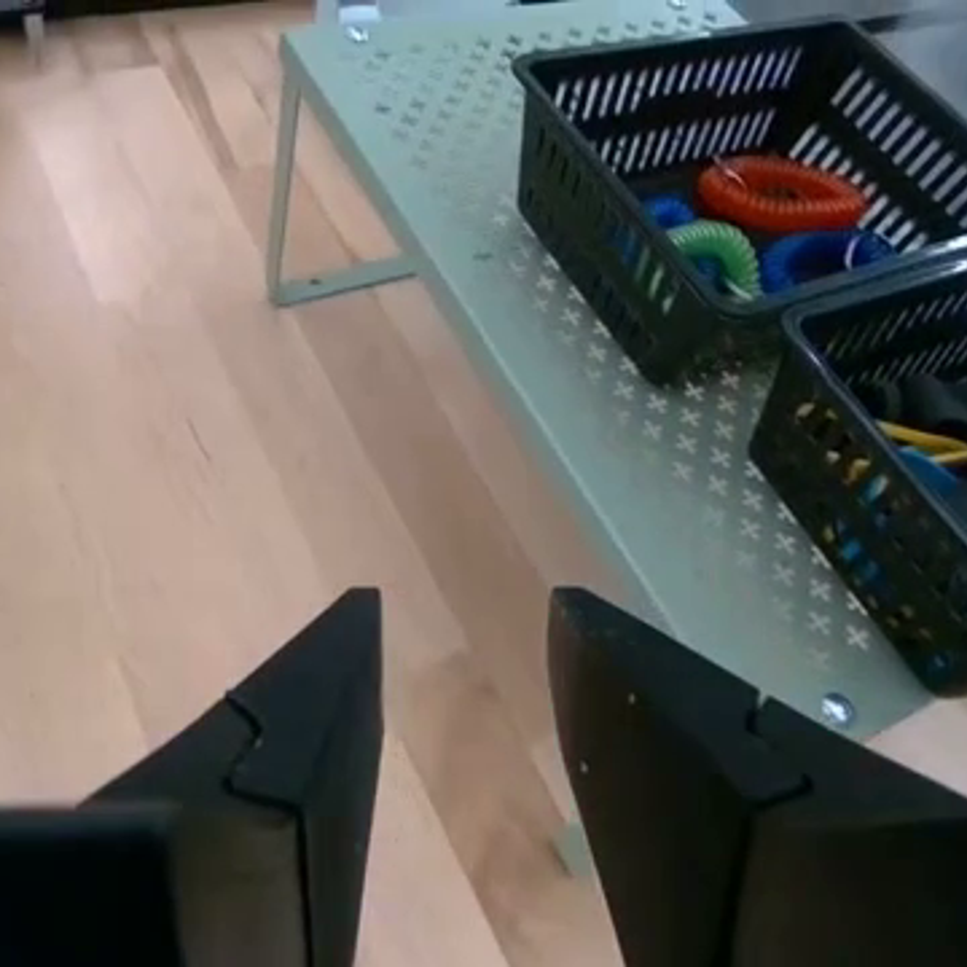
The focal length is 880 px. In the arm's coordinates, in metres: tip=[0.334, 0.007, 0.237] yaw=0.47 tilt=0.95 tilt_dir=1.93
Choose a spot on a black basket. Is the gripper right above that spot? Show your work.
Black basket: pixel (793, 92)
Spot straight below the gripper: (316, 906)
Gap right in the picture ≈ 0.158 m
Gap up in the picture ≈ 0.266 m
Picture right, in the arm's axes = (cos(yaw), sin(yaw)) = (cos(0.47), sin(0.47)) = (0.892, 0.453)
Picture up, in the arm's axes = (-sin(yaw), cos(yaw)) = (-0.453, 0.892)
Move = gap right × picture right + gap up × picture up = 0.158 × (0.892, 0.453) + 0.266 × (-0.453, 0.892) = (0.020, 0.309) m
Goal = tip + move = (0.334, 0.007) + (0.020, 0.309) = (0.354, 0.316) m
Distance to move = √(0.020² + 0.309²) = 0.310 m
Lined up (within 0.02 m)? 0.310 ≥ 0.02, so no
